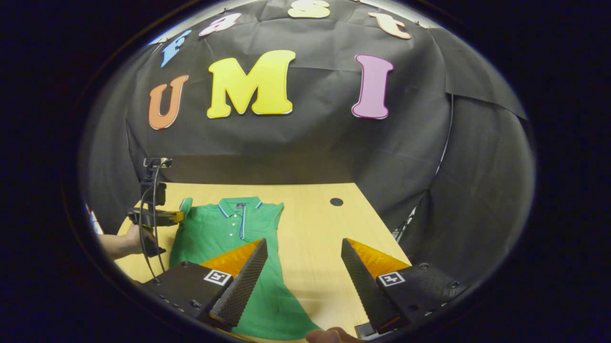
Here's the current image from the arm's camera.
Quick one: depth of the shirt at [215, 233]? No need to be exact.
38 cm.
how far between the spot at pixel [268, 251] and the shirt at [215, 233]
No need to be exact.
18 cm.
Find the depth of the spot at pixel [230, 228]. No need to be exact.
42 cm.
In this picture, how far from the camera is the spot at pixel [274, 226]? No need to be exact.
46 cm.
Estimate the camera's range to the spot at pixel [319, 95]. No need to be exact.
47 cm.
